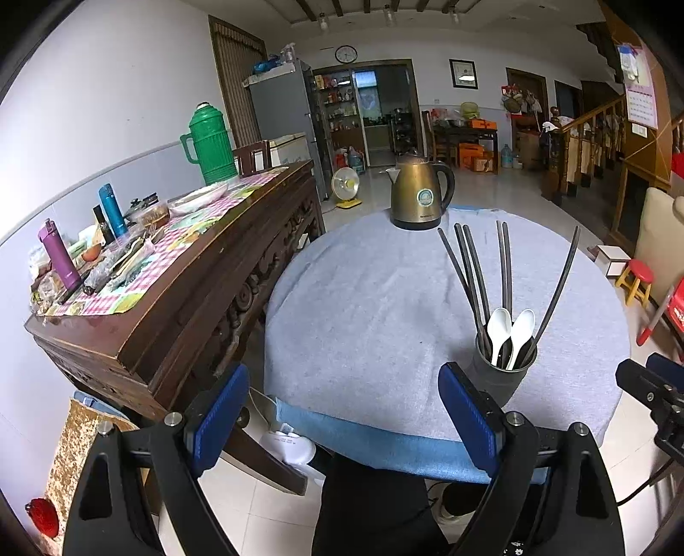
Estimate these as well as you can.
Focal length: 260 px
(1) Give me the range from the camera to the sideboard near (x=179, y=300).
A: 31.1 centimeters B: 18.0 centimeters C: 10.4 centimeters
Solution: A: 31.1 centimeters
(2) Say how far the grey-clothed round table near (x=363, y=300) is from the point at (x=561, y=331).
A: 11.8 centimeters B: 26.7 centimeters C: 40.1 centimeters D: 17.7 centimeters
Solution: C: 40.1 centimeters
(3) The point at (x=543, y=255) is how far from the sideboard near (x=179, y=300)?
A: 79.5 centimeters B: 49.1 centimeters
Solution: A: 79.5 centimeters
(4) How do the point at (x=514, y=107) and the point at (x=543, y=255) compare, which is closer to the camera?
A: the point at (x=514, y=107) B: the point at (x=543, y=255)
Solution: B: the point at (x=543, y=255)
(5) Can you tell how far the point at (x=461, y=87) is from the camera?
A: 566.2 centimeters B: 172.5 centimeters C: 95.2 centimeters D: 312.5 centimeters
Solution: D: 312.5 centimeters
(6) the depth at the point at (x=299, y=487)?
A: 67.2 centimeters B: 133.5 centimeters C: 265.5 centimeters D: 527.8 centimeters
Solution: A: 67.2 centimeters
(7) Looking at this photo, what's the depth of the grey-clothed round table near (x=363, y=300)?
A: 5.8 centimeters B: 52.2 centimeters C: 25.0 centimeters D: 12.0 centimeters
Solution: B: 52.2 centimeters
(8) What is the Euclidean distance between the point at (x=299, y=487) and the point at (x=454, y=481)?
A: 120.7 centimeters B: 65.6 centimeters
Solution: B: 65.6 centimeters
